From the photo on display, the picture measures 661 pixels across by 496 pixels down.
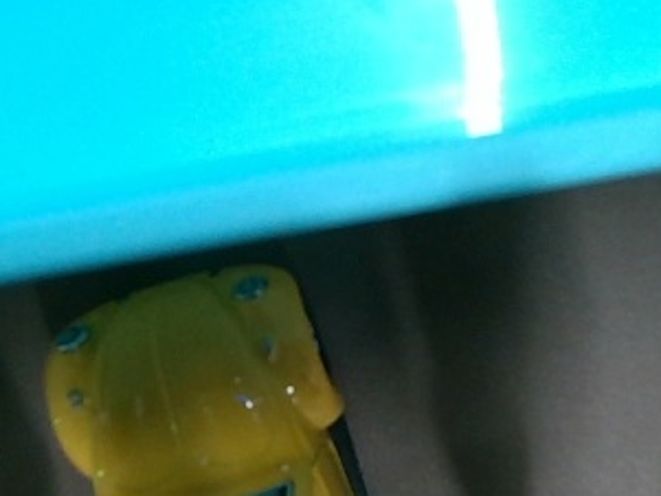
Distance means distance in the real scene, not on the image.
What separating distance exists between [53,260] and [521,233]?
88mm

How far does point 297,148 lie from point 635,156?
0.204 ft

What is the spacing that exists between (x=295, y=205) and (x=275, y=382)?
35 millimetres

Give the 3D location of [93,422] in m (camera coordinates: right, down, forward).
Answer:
(-0.039, 0.029, 0.142)

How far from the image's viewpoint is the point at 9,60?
0.527 feet

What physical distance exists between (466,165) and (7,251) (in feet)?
0.285

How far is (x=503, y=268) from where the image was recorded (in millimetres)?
158

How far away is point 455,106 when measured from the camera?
0.158m

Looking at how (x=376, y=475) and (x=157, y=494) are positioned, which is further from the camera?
(x=376, y=475)

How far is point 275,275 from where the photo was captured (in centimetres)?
15.3

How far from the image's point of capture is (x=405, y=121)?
0.519ft

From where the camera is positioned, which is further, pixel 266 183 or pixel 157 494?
pixel 266 183

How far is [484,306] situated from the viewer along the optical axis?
0.522 feet

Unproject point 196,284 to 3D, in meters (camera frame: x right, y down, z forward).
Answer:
(-0.024, 0.007, 0.152)

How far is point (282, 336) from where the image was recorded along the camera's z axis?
0.146m

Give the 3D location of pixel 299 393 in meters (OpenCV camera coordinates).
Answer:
(-0.005, 0.025, 0.143)

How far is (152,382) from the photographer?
0.462 ft

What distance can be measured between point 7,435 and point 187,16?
0.087 meters

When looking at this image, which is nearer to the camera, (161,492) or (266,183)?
(161,492)

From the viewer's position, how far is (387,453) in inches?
6.35
